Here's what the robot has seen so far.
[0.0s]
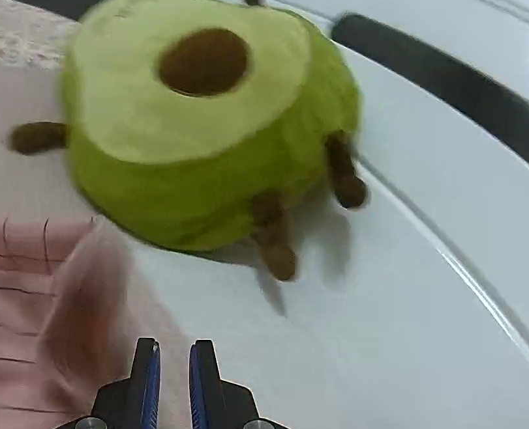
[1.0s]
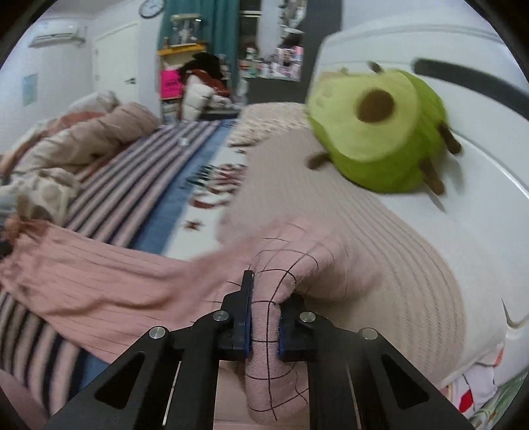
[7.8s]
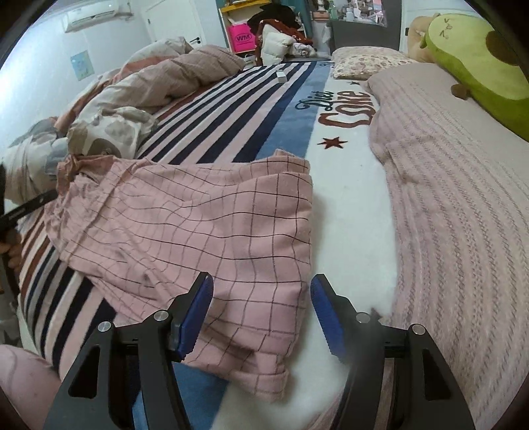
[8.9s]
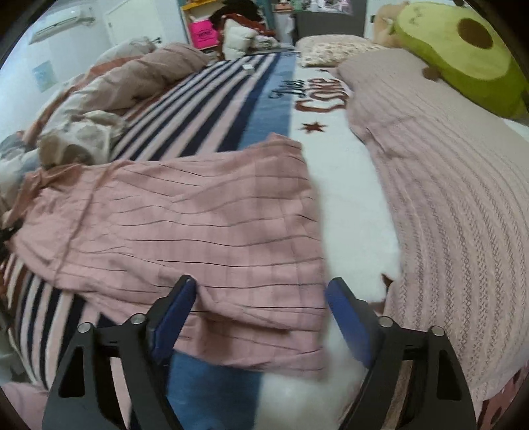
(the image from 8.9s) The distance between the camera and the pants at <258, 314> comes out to 0.113 m.
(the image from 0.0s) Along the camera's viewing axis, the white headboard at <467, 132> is 0.338 m out.
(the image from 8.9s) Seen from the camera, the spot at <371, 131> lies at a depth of 0.196 m.
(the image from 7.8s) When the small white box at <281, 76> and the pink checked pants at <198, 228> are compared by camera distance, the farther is the small white box.
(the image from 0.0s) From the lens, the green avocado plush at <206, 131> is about 0.314 m away.
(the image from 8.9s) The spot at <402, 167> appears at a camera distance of 0.145 m.
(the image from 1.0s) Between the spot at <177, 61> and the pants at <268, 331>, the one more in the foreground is the pants at <268, 331>.
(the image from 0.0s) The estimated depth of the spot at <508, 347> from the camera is 0.250 m.
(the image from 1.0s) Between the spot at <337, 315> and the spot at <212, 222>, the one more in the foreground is the spot at <337, 315>.
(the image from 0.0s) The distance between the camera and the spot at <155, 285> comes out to 0.268 m.
